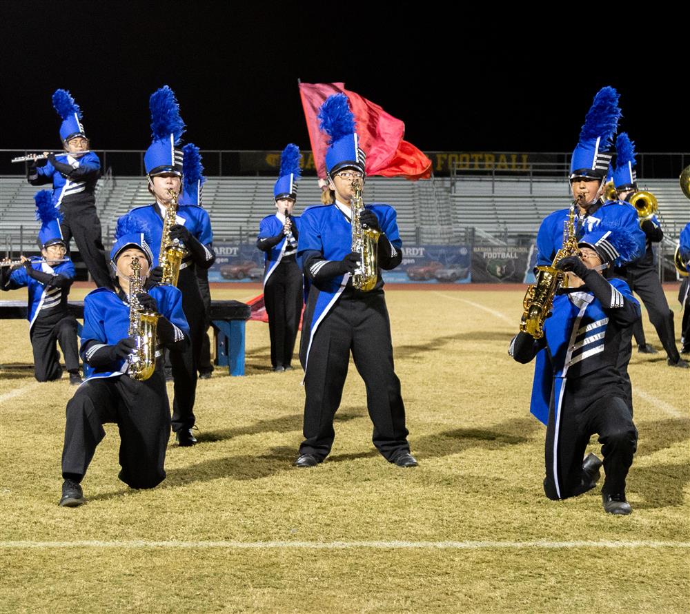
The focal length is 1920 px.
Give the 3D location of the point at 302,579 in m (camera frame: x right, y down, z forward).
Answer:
(-0.15, 0.98, 6.87)

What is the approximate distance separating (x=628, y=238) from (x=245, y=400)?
7033mm

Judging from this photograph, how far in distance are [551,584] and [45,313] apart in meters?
11.0

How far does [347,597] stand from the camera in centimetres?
651

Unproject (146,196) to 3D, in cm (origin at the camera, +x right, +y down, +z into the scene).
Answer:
(-689, -386, 6662)

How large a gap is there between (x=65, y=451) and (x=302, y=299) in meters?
10.8

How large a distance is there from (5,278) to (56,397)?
9.90ft

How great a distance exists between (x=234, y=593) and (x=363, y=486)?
3.26 metres

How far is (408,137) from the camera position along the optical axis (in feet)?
240

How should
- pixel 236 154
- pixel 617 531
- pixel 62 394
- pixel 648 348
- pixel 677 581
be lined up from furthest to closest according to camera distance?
pixel 236 154, pixel 648 348, pixel 62 394, pixel 617 531, pixel 677 581

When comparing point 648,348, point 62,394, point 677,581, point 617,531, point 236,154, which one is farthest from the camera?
point 236,154

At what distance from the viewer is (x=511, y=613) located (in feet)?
20.5

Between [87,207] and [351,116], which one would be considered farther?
[87,207]

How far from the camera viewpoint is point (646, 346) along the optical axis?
21.3 metres

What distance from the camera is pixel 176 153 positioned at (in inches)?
465

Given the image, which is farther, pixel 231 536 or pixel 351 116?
pixel 351 116

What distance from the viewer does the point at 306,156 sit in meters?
63.9

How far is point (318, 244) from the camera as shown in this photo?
1061 centimetres

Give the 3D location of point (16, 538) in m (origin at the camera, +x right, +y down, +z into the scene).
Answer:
(-1.35, 0.96, 7.91)

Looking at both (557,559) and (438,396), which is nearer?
(557,559)

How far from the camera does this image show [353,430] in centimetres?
1300

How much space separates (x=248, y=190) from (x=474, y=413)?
177ft

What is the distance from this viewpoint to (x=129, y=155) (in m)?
63.2
